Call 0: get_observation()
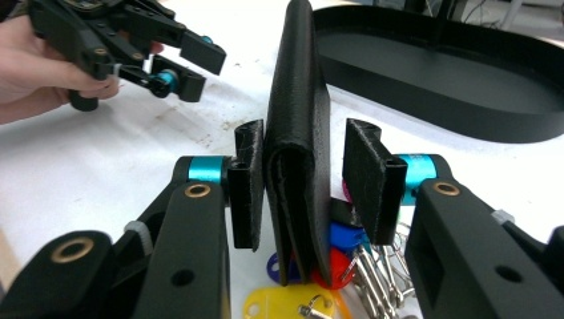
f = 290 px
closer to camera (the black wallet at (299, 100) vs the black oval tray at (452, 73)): The black wallet
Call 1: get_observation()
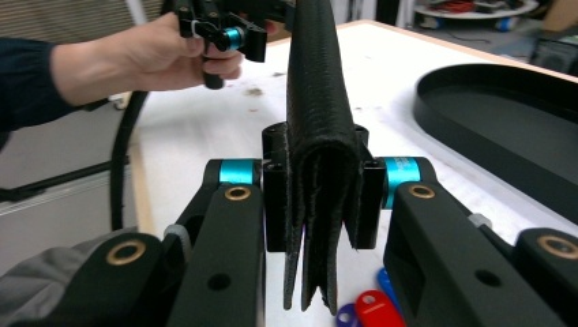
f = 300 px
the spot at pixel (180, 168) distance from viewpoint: 31.3 centimetres
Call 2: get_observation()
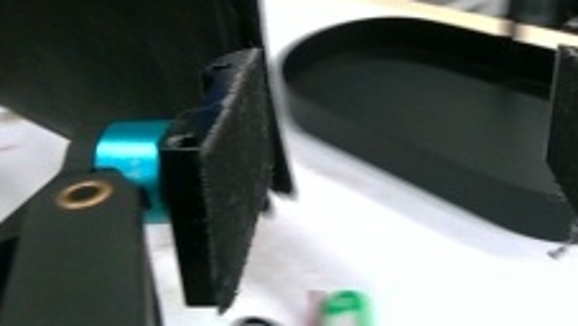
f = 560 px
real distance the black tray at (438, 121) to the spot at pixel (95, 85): 23.1 centimetres
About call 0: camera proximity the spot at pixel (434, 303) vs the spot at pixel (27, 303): The spot at pixel (27, 303)
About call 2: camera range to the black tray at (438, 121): 36.9 centimetres
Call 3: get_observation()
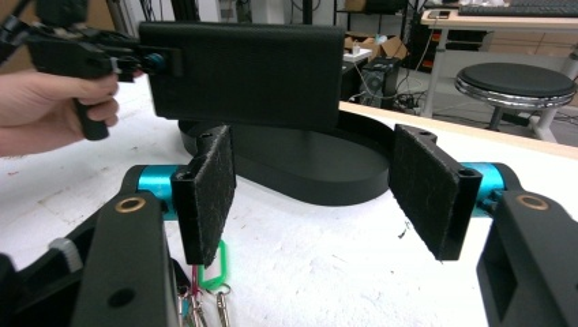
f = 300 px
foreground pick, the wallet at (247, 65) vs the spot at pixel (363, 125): The wallet at (247, 65)
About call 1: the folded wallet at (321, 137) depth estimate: 7.5 centimetres
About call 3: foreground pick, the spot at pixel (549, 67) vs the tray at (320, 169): The tray at (320, 169)
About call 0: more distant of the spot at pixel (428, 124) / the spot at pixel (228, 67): The spot at pixel (228, 67)
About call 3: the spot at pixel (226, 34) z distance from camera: 25.6 centimetres
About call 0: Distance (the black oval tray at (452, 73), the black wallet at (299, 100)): 26.2 centimetres
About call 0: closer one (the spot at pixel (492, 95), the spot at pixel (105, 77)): The spot at pixel (105, 77)
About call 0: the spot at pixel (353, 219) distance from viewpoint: 15.8 centimetres
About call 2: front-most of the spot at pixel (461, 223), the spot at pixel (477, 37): The spot at pixel (461, 223)
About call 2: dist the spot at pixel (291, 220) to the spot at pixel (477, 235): 10.1 centimetres
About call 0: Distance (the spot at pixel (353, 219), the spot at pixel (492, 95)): 22.0 centimetres
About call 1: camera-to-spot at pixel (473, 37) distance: 236.2 centimetres
